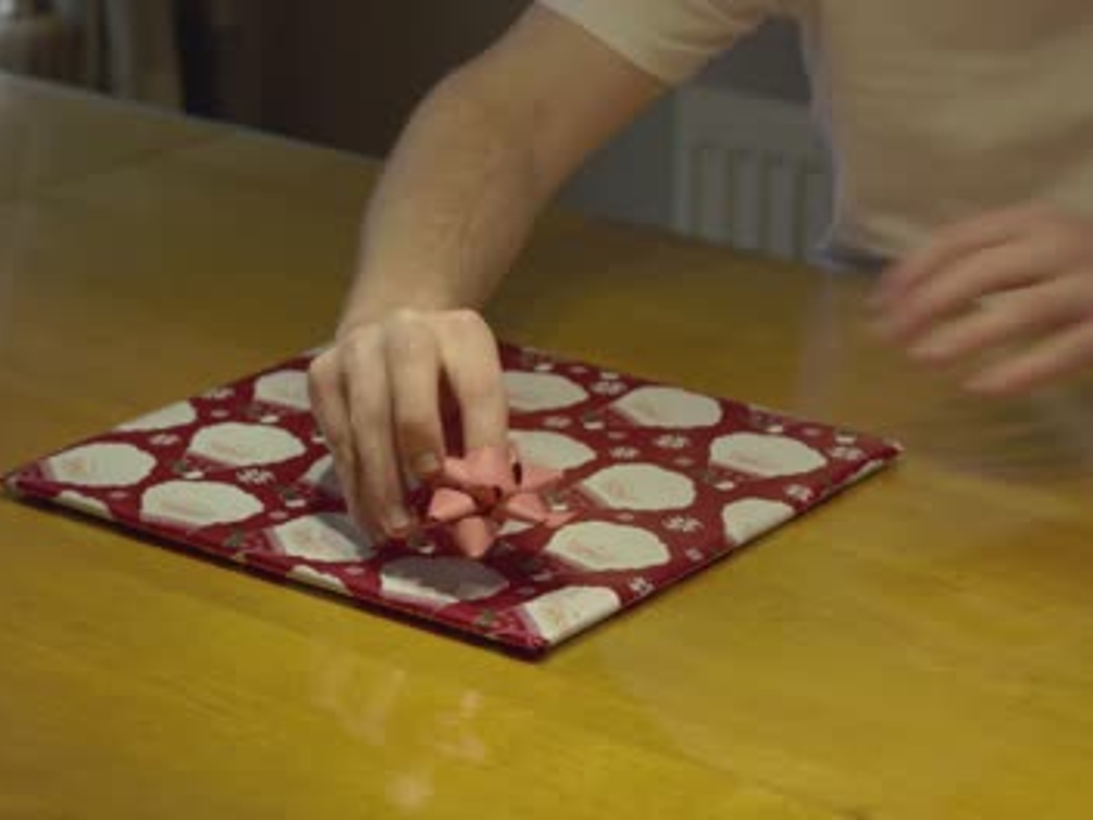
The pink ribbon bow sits 1.85m from the camera.
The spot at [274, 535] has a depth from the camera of 1.90m.
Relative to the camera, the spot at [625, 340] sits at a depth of 2.22m.
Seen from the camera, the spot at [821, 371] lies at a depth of 2.16m.
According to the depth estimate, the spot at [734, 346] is 2.20m from the camera.
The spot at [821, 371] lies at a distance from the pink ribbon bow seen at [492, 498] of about 0.37m.
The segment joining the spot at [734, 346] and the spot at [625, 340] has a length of 0.06m.
